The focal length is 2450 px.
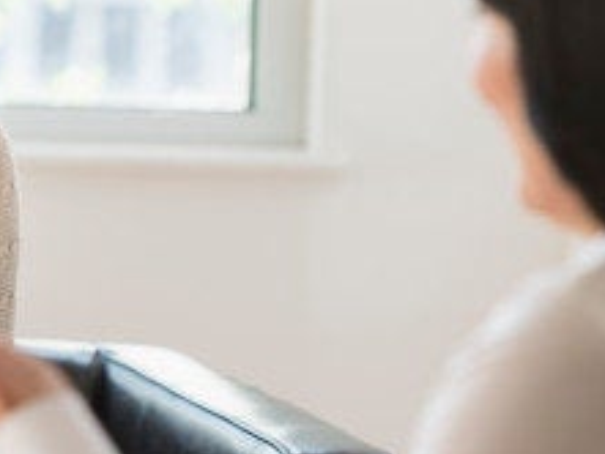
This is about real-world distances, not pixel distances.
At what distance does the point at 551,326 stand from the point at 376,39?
2498 millimetres

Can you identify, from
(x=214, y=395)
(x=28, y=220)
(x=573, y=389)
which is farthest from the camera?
(x=28, y=220)

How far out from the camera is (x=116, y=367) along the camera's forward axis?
261cm

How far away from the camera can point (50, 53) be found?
367 cm

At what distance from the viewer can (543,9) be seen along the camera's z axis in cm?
114

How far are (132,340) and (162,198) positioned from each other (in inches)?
8.4

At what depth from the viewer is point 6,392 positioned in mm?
1213

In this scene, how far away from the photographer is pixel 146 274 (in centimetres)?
356

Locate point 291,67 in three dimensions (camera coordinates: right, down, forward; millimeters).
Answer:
(-16, -240, 3678)

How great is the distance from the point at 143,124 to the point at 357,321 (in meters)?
0.44

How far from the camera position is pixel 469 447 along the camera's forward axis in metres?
1.11

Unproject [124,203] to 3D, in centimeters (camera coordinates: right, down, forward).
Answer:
(-26, -3, 354)

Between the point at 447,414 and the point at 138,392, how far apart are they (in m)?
1.41

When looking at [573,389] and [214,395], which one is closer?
[573,389]

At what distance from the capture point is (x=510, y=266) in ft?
12.1

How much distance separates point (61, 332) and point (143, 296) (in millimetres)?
131

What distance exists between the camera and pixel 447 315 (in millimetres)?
3682

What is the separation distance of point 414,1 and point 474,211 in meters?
0.33

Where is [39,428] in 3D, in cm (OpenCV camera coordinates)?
(-13, 10, 120)

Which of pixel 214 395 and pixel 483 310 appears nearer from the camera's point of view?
pixel 214 395

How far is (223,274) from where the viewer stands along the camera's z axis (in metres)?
3.59

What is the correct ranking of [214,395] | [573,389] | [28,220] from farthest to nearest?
[28,220]
[214,395]
[573,389]
